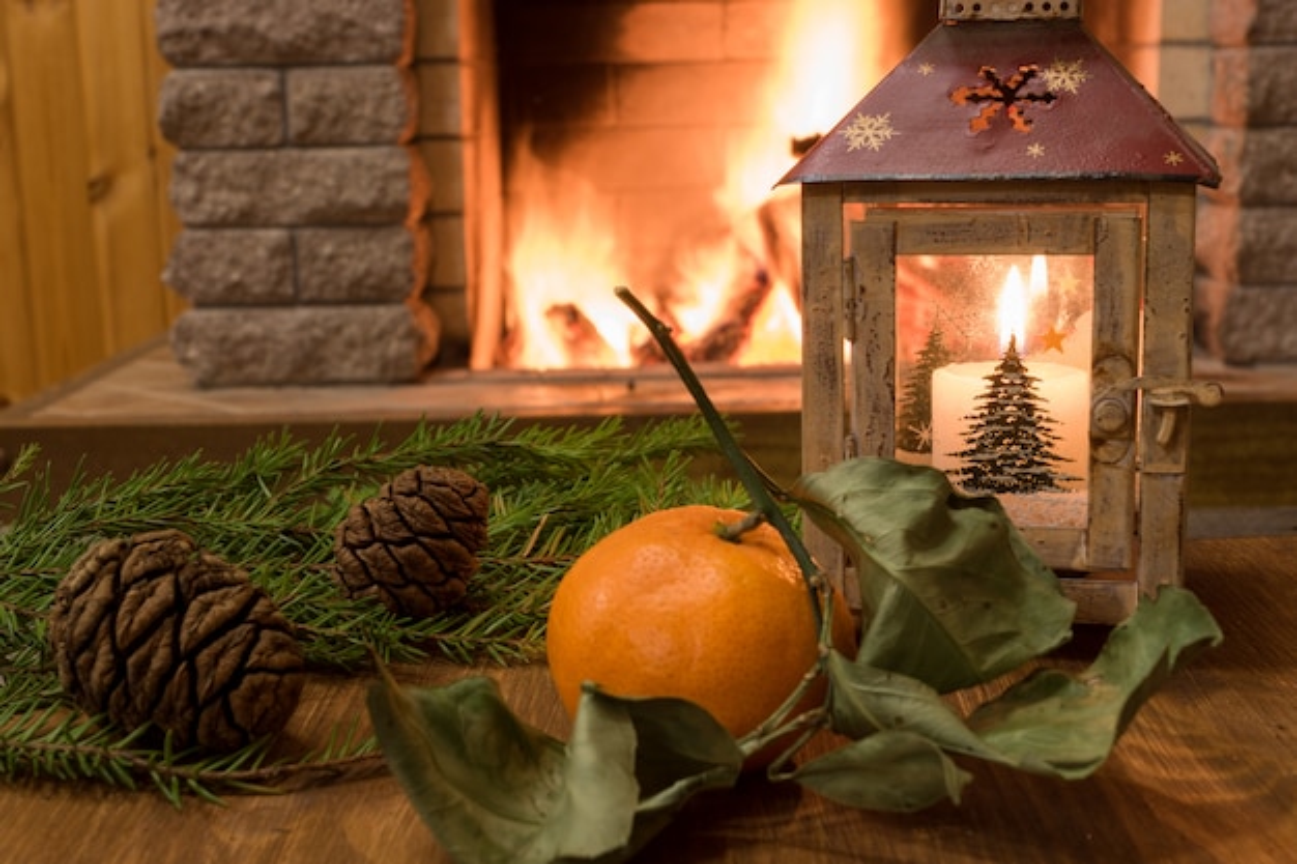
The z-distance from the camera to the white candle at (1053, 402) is 31 inches.
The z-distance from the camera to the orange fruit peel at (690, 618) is 26 inches.
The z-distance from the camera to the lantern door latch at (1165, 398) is 30 inches.
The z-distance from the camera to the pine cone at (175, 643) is 27 inches.
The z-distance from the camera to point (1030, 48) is 31 inches.
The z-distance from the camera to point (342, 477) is 34 inches.
